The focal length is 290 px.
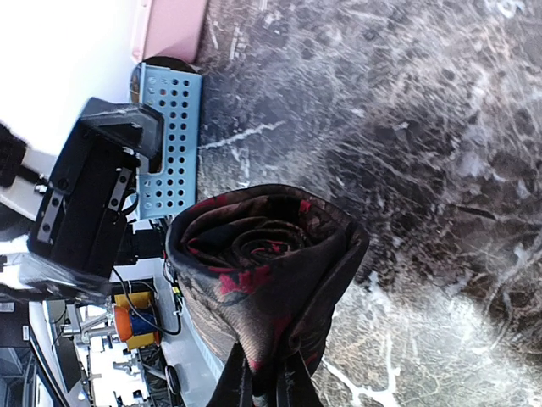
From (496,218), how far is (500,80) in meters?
0.053

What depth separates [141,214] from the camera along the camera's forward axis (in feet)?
1.146

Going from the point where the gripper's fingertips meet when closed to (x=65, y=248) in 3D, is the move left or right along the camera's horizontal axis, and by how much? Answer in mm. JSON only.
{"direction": "left", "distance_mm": 144}

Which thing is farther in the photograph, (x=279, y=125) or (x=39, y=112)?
(x=39, y=112)

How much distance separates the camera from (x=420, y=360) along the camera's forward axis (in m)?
0.114

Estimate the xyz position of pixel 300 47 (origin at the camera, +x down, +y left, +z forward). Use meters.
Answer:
(-0.110, -0.026, 0.184)

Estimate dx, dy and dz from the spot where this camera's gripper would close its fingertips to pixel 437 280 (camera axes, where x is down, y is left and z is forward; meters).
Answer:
(-0.018, -0.077, 0.016)

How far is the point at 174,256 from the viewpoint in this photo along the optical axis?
0.311ft

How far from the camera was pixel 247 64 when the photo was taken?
251 mm

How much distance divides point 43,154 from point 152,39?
24.4cm

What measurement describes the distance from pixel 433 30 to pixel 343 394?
0.215 metres

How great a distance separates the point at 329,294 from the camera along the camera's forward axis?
0.089m

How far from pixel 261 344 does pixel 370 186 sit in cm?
10.1

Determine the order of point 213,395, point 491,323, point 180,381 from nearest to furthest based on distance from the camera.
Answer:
point 213,395, point 491,323, point 180,381

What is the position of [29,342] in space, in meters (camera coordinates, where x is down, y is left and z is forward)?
(0.462, 0.784, 0.675)

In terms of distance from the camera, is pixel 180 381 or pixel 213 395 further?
pixel 180 381

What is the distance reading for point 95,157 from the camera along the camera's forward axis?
196 millimetres

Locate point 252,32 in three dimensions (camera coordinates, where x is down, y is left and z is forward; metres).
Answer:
(-0.161, 0.010, 0.240)

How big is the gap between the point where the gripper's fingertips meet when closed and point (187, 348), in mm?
499

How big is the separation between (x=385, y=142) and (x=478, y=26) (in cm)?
7.2

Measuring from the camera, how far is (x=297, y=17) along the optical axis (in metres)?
0.183

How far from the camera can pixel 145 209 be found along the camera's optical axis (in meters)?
0.354

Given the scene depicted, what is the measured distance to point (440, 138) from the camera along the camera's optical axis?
0.106 meters

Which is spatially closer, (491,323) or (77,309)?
(491,323)

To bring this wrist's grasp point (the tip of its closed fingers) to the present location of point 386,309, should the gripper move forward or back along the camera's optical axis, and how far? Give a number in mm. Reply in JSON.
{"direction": "forward", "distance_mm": 41}

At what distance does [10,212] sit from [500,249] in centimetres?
32.3

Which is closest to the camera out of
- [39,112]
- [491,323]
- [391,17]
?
[491,323]
